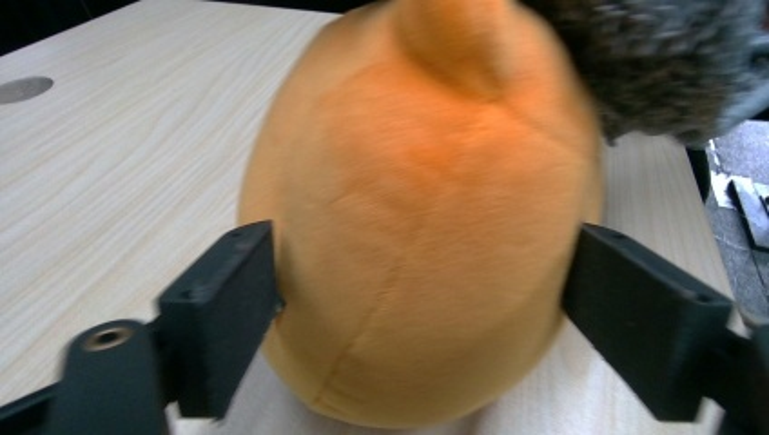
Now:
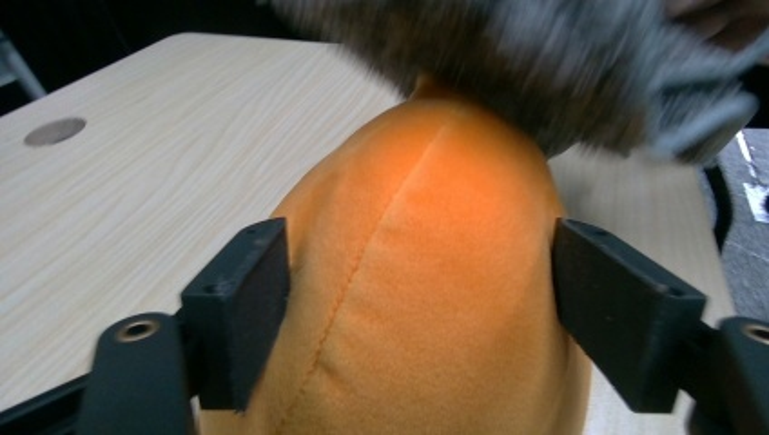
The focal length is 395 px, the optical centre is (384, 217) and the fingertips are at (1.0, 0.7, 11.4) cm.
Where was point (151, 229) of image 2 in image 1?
[130, 187]
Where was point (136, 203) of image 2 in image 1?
[114, 162]
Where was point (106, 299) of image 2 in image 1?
[69, 268]
